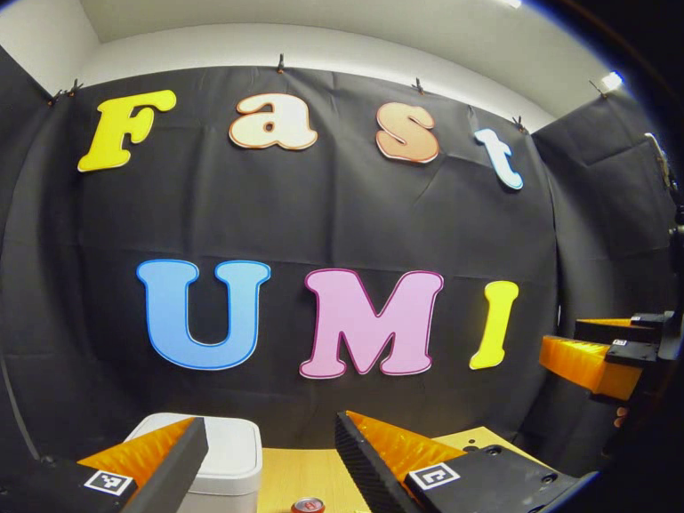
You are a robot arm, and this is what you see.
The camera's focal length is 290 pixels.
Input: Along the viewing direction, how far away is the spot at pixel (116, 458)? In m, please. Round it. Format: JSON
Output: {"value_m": 0.06}
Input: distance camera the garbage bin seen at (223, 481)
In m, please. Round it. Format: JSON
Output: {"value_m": 0.23}
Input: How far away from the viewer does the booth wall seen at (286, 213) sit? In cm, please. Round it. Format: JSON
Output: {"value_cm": 66}
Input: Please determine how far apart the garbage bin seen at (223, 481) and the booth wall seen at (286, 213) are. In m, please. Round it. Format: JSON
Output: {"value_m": 0.61}
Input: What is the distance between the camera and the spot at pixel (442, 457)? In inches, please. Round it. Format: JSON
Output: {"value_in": 3}
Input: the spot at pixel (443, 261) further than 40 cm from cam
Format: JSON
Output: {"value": true}
